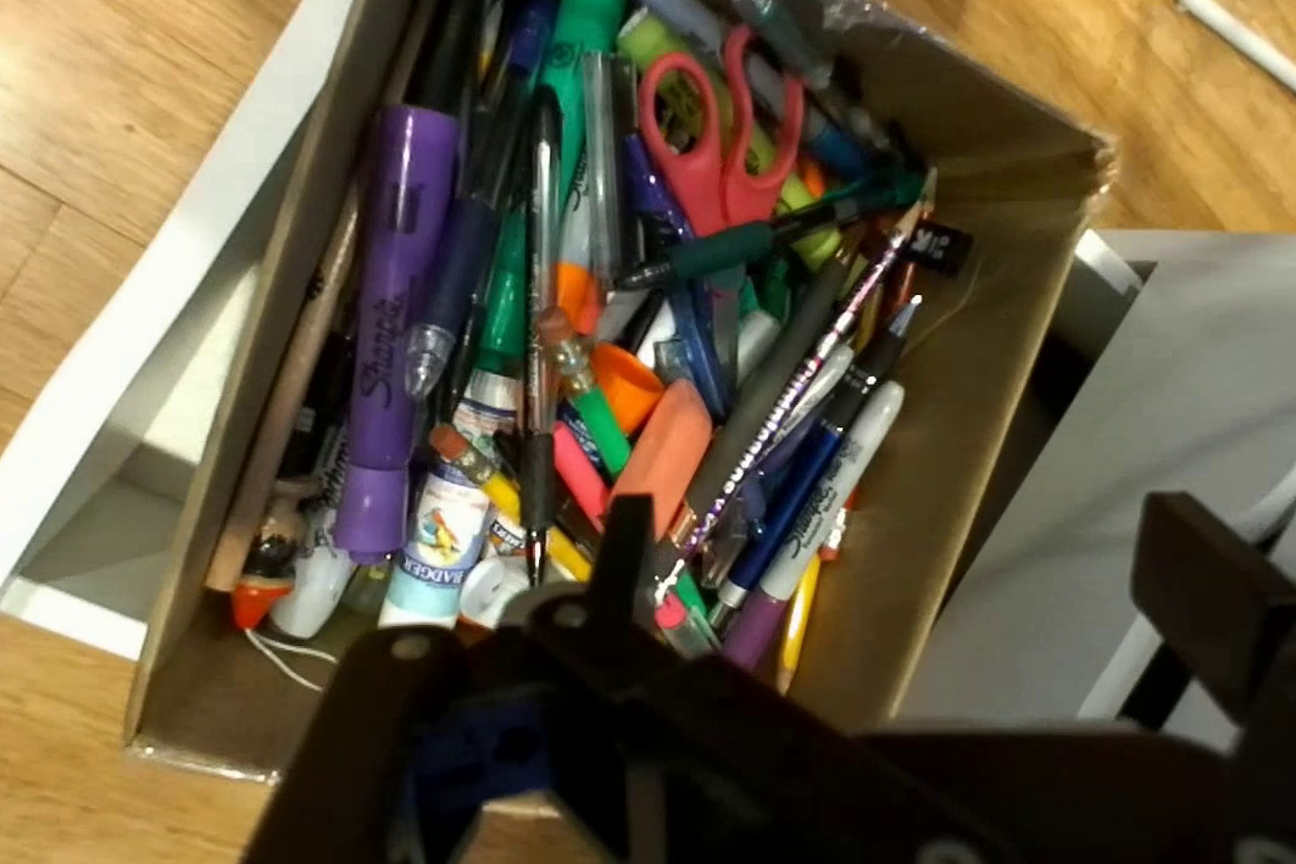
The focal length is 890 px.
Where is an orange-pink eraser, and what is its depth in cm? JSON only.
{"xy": [677, 435], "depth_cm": 27.4}
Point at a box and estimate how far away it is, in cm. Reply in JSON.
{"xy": [216, 715], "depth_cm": 22.0}
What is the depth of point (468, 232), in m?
0.232
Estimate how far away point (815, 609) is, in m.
0.317
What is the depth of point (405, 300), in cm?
22.6
